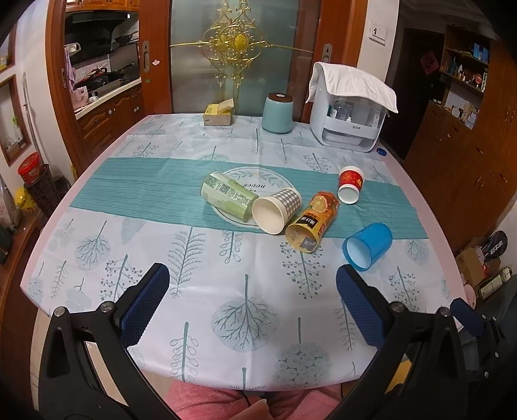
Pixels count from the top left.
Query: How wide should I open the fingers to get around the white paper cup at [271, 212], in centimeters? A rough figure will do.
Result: Edge to edge, the white paper cup at [271, 212] spans 6 centimetres.
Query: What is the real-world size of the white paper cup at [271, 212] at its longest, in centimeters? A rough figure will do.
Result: Tip to tip, the white paper cup at [271, 212] measures about 10 centimetres.
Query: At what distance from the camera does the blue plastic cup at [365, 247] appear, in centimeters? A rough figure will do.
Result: The camera sees the blue plastic cup at [365, 247] at a depth of 31 centimetres.
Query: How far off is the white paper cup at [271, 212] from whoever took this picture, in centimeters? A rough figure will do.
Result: Relative to the camera, the white paper cup at [271, 212] sits at a depth of 36 centimetres.
